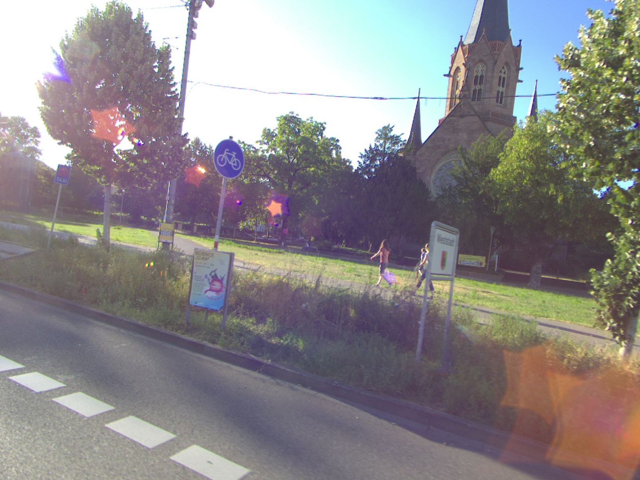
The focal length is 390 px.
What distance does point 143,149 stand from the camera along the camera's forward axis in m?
11.9

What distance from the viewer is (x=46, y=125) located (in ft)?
37.7

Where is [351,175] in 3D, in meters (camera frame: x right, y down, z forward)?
(3.72, -7.39, 47.36)

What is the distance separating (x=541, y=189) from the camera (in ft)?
102

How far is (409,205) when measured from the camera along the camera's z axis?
4127 centimetres

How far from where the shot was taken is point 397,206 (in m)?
41.4

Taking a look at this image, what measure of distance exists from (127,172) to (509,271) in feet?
146

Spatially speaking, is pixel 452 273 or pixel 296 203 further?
pixel 296 203

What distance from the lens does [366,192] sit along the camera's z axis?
42528mm

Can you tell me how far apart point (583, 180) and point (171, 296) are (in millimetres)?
7968

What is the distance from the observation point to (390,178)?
142 ft

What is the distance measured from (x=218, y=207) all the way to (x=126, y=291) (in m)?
52.6

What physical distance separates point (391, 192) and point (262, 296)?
3486 cm

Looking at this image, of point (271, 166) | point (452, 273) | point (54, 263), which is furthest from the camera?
point (271, 166)

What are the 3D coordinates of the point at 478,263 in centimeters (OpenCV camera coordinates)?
(1555, 220, 3901)

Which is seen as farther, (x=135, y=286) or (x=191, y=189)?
(x=191, y=189)

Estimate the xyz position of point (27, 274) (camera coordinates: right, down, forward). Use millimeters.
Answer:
(-6234, 703, 8293)

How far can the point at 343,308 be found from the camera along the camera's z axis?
733 cm

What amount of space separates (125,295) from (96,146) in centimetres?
642

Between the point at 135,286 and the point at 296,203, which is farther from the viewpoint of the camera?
the point at 296,203

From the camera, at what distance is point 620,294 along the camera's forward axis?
6.66 metres

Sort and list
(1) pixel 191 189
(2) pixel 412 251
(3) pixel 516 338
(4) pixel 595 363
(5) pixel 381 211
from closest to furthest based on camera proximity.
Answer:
(4) pixel 595 363, (3) pixel 516 338, (5) pixel 381 211, (1) pixel 191 189, (2) pixel 412 251

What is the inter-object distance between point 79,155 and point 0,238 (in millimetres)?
6393
